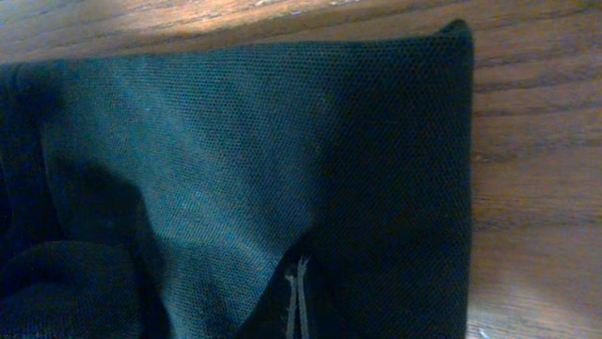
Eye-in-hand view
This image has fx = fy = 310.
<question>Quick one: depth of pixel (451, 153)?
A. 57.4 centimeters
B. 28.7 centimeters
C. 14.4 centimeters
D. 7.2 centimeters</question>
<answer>D</answer>
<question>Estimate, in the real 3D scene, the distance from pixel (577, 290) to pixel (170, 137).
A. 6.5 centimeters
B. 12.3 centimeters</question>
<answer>B</answer>
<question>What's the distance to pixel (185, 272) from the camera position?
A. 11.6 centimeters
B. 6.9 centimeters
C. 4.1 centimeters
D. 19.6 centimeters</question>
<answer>A</answer>
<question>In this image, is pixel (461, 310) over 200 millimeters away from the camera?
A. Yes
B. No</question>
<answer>B</answer>
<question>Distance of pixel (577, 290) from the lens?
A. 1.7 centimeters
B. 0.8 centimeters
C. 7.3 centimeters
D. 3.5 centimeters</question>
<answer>C</answer>
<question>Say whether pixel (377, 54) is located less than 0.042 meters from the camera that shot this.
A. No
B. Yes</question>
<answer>A</answer>
